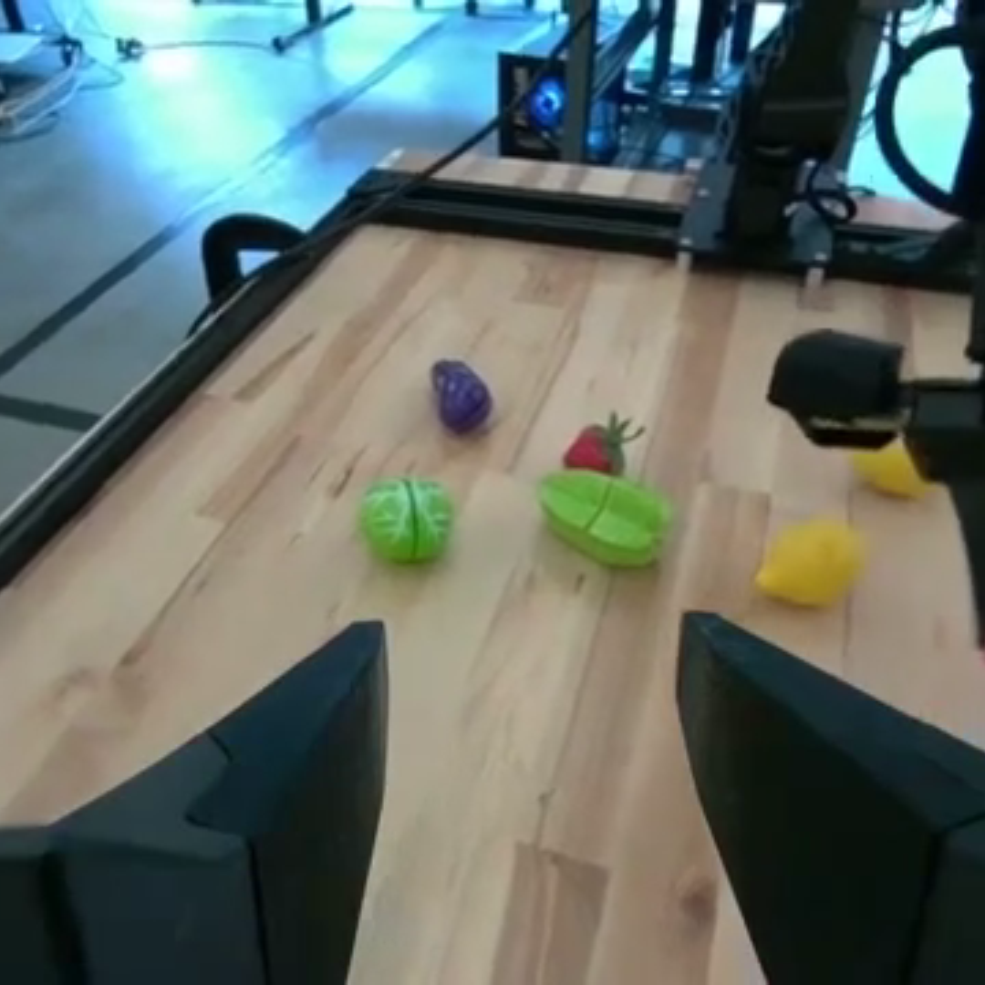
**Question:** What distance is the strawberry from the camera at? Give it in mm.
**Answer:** That's 538 millimeters.

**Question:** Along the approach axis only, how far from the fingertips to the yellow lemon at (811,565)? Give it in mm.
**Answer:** Looks like 313 millimeters.

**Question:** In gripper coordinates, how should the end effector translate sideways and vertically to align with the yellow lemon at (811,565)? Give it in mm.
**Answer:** Shift 172 millimeters right and 127 millimeters down.

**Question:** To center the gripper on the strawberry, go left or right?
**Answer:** For the strawberry, it's right.

